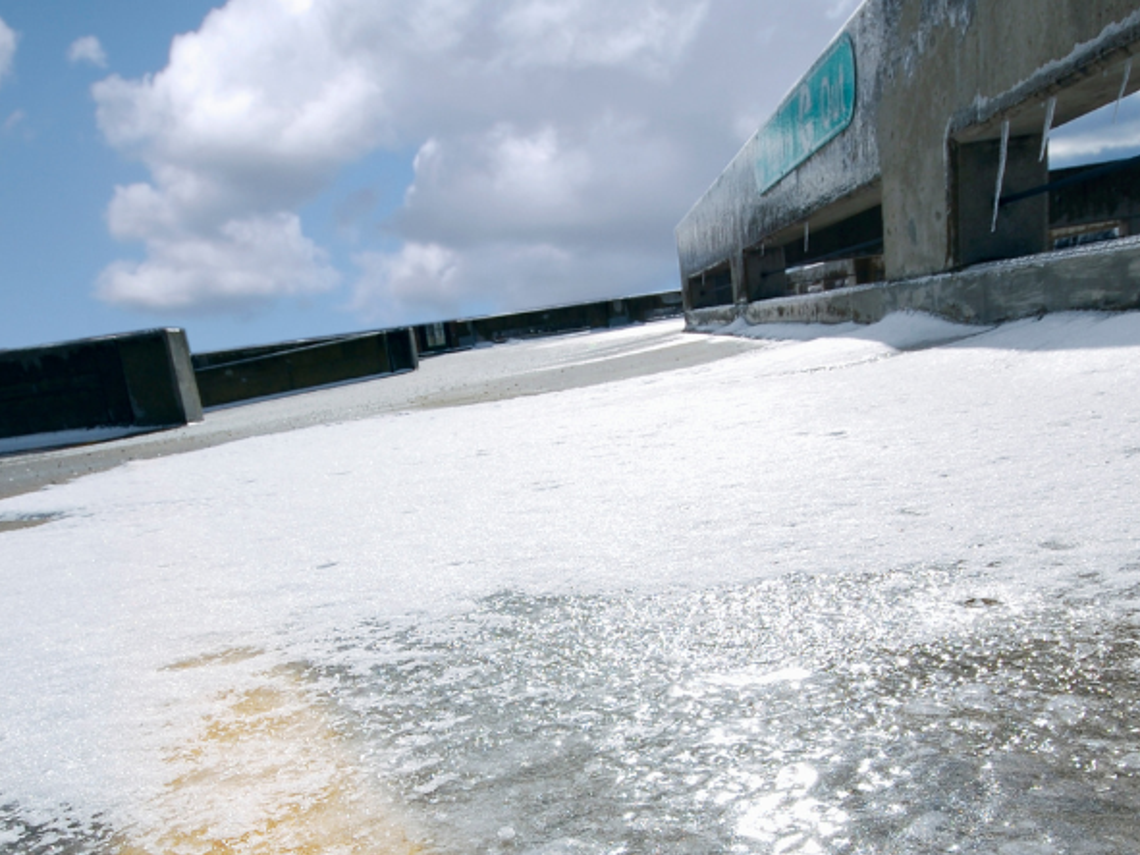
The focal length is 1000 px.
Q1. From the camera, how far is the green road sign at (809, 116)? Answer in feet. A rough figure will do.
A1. approximately 13 feet

